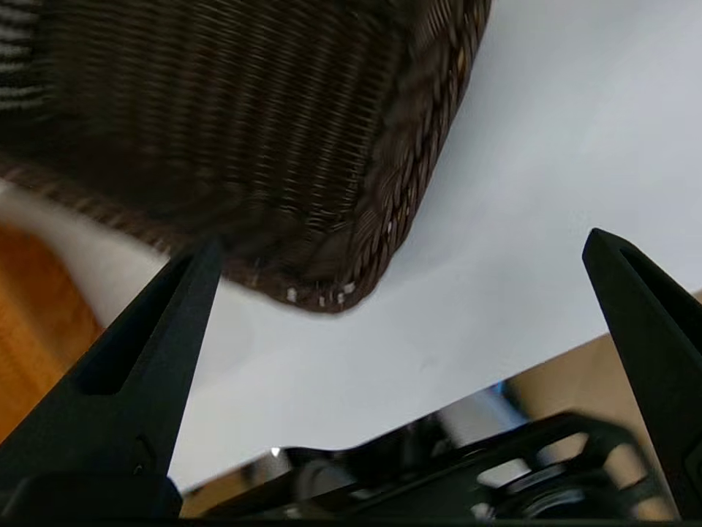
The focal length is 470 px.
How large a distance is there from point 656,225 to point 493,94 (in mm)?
136

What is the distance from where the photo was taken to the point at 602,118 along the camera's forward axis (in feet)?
0.97

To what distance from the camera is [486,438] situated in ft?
1.07

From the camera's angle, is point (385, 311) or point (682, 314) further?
point (385, 311)

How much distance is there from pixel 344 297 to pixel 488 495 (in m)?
0.17

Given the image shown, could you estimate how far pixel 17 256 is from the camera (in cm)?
35.0

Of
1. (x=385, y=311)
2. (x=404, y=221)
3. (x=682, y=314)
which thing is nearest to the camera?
(x=682, y=314)

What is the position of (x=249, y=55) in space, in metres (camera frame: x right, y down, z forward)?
(-0.068, -0.139, 0.318)

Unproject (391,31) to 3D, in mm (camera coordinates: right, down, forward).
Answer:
(26, -148, 301)

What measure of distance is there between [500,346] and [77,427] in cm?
29.8

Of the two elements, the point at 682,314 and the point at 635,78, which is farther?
the point at 635,78

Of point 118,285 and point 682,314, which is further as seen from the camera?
point 118,285

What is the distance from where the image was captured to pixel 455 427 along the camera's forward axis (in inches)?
13.16

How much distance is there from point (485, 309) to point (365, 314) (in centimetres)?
8.4

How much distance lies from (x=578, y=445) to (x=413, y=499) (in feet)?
0.37

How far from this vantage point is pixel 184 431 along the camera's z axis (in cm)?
38.1

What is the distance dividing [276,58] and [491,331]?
236 mm

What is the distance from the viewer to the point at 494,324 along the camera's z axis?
32.8 cm

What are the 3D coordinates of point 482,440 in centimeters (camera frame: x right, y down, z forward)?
(9.2, 12.3, 32.5)

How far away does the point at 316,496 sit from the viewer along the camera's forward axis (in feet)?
1.14

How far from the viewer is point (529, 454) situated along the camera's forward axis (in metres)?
0.31

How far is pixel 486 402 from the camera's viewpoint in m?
0.33

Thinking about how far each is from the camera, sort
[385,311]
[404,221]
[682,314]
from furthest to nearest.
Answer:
[385,311] → [404,221] → [682,314]
